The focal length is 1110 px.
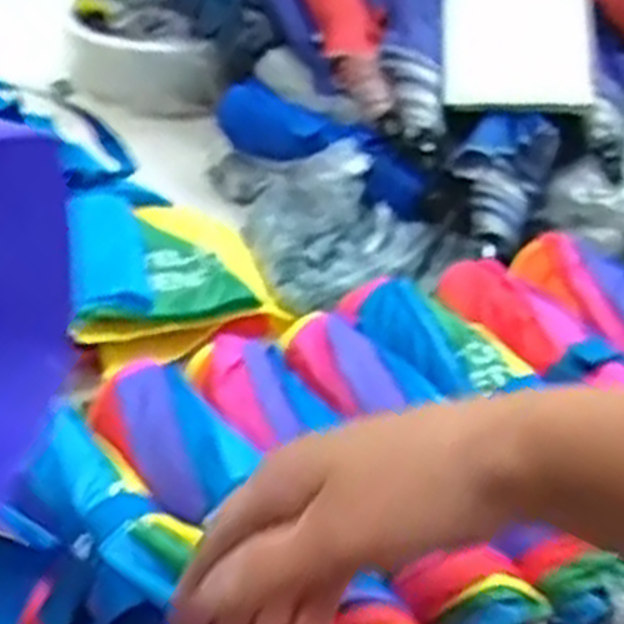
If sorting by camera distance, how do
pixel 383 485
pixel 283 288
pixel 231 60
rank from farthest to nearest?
pixel 231 60 > pixel 283 288 > pixel 383 485

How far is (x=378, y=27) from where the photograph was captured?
95.9cm

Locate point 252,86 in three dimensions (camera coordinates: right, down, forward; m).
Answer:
(-0.052, -0.195, 0.967)

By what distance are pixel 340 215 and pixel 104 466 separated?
0.376m

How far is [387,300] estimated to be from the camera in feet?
2.186

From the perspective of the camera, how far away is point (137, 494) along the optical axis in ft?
1.735

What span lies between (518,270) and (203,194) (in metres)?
0.369

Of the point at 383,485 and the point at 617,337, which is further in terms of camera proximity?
the point at 617,337

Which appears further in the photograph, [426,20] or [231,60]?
[231,60]

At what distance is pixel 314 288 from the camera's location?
0.816 meters

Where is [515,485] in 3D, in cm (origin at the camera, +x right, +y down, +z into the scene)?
(7.0, 6.0, 38.8)

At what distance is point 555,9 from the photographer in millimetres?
964

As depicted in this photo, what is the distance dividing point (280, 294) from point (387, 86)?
20.2 cm

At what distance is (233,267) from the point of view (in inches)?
32.66

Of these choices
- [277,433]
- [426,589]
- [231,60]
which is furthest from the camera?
[231,60]

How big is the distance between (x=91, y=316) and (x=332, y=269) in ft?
0.663

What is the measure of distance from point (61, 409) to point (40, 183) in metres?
0.275

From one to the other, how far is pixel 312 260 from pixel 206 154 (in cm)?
22.9

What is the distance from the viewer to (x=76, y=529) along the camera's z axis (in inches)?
20.14

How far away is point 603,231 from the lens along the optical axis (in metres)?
0.830

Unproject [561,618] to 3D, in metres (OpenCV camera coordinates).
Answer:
(0.112, 0.139, 0.506)

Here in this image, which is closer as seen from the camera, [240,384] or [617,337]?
[240,384]

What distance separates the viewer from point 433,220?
2.891 ft
